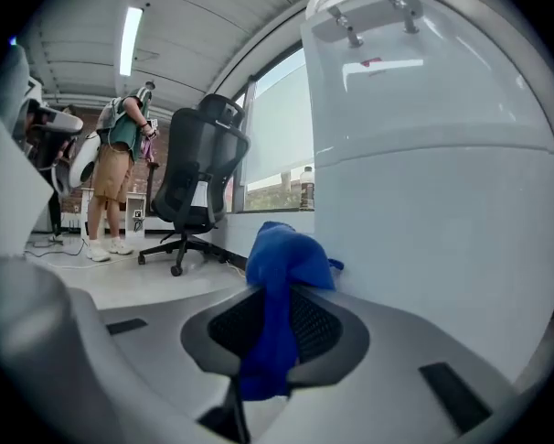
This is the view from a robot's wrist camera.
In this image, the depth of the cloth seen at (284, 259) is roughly 10.3 cm.
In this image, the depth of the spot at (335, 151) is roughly 12.8 cm.
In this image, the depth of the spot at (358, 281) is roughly 11.1 cm.
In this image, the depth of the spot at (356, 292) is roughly 11.2 cm.
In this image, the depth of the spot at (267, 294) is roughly 10.0 cm.
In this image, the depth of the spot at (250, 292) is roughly 8.8 cm.
